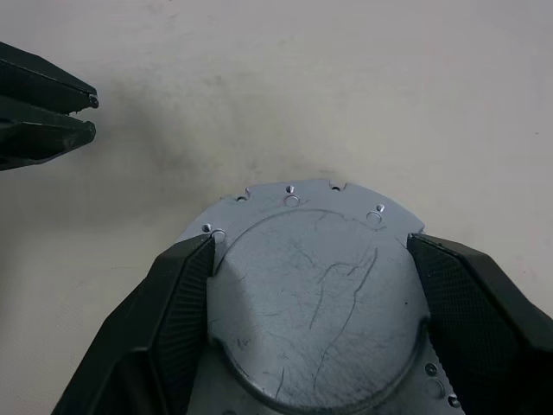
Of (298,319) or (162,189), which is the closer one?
(298,319)

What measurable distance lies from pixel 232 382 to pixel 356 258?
1.74 inches

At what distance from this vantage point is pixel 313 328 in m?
0.082

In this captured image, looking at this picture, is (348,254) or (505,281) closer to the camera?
(505,281)

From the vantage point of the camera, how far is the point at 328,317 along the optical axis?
8.4 centimetres

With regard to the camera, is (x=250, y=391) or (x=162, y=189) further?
(x=162, y=189)

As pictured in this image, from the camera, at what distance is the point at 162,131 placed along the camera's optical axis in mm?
168

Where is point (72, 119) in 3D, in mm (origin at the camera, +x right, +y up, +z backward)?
(-66, 29, -110)

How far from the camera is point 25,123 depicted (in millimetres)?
98

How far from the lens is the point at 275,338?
0.081 m

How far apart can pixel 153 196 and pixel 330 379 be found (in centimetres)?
10.9

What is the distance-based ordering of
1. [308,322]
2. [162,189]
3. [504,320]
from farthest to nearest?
[162,189], [308,322], [504,320]

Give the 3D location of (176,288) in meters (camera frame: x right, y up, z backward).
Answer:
(-0.019, -0.016, -0.069)

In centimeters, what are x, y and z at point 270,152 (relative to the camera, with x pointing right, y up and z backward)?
(-0.1, 2.7, -16.7)

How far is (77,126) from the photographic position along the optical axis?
0.110 meters

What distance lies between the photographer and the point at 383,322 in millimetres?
84

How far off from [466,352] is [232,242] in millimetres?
62

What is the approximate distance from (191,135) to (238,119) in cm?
2.5

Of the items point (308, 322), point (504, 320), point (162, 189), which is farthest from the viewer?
point (162, 189)

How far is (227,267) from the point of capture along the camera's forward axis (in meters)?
0.093

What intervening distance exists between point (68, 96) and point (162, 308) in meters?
0.099

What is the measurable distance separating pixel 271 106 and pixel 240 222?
97mm

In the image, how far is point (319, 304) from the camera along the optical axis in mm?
86
